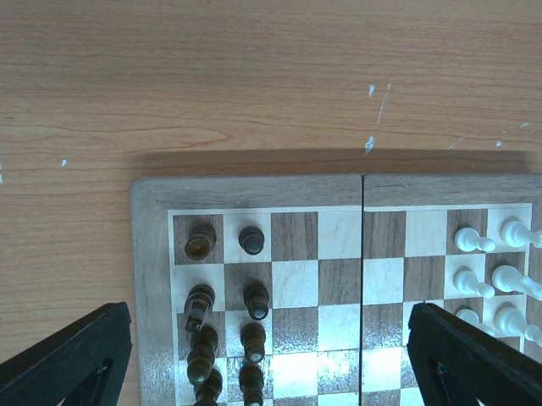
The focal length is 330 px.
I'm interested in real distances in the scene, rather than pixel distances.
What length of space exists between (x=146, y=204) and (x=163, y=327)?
7.7 centimetres

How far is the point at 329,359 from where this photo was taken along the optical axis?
0.217m

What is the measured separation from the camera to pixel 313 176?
20.6 centimetres

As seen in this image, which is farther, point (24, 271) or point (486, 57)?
point (486, 57)

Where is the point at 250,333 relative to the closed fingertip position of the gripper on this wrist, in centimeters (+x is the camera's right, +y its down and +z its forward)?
(-1.1, 4.4, 10.6)

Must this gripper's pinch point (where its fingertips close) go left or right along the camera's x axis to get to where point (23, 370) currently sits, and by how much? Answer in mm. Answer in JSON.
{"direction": "left", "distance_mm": 43}

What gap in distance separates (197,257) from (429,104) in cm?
19.3

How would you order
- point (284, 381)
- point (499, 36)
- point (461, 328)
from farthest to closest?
point (499, 36)
point (284, 381)
point (461, 328)

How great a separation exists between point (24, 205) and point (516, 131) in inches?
13.77

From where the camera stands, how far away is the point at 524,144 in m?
0.247

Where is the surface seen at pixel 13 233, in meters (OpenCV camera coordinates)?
(-0.165, 0.018, 0.213)

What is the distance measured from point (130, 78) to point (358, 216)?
0.172m

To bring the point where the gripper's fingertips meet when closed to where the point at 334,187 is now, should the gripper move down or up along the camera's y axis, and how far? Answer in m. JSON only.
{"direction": "up", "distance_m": 0.045}

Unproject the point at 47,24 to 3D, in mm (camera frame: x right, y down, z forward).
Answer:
(-138, -113, 205)

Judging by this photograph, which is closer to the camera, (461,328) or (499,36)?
(461,328)

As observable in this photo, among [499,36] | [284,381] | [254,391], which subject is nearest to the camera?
[254,391]

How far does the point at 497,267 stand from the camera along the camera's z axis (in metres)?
0.225

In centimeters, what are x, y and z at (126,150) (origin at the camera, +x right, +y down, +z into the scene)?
(-9.3, -3.6, 21.7)

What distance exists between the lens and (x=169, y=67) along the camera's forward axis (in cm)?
21.5

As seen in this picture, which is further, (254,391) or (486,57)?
(486,57)

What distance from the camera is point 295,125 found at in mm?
227

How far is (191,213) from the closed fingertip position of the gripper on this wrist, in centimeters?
11.8

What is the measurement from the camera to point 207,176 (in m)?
0.200

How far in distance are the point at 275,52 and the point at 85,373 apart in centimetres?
21.0

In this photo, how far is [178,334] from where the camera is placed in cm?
20.5

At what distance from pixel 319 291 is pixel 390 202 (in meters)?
0.073

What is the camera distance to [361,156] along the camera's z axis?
234mm
